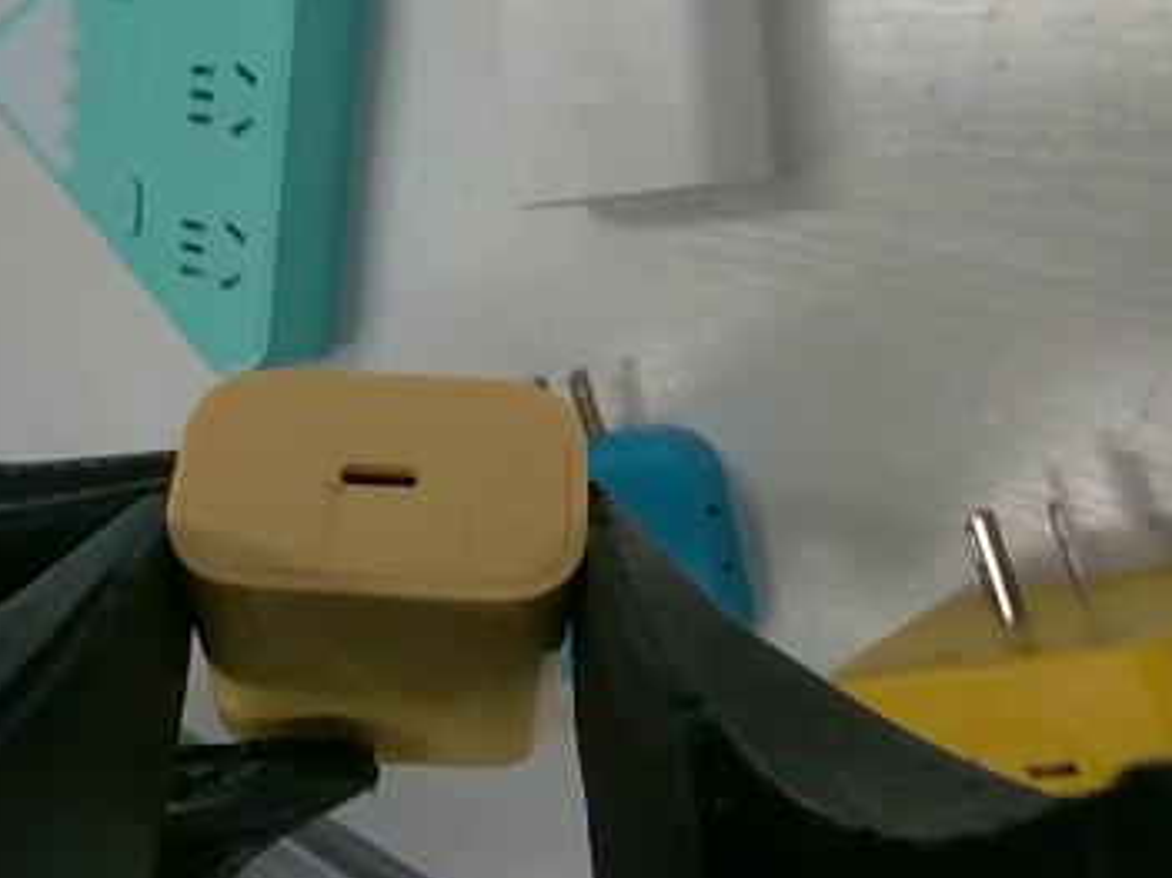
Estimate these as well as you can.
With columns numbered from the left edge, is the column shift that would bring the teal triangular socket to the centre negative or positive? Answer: positive
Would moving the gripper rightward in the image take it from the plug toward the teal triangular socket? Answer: no
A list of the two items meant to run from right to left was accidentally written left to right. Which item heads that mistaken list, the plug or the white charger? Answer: the plug
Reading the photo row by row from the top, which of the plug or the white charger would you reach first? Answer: the white charger
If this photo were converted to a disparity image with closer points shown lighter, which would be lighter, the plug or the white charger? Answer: the plug
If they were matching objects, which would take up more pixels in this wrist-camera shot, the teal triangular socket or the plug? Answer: the plug
